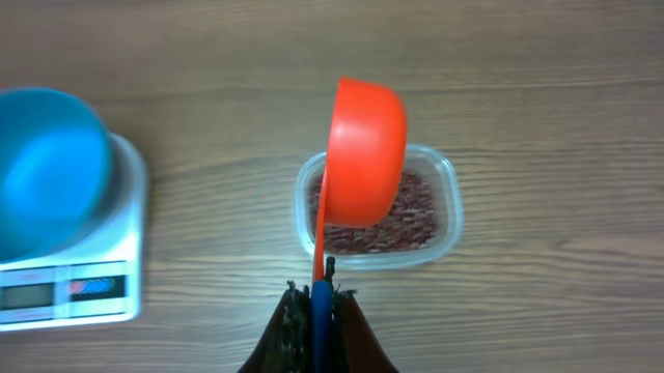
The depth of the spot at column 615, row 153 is 16.5 in.
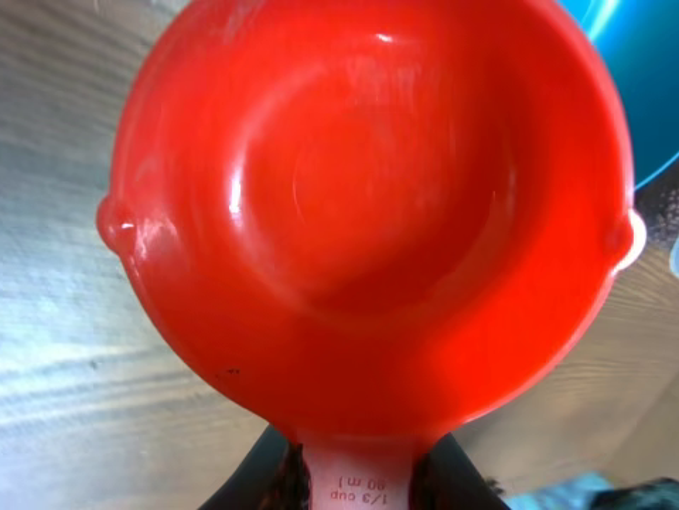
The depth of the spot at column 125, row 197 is 3.1 in.
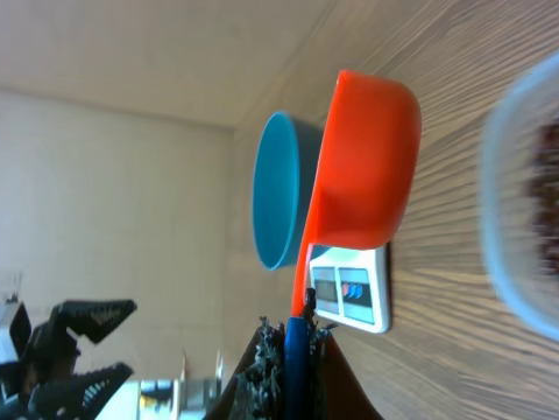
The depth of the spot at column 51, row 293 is 40.5 in.
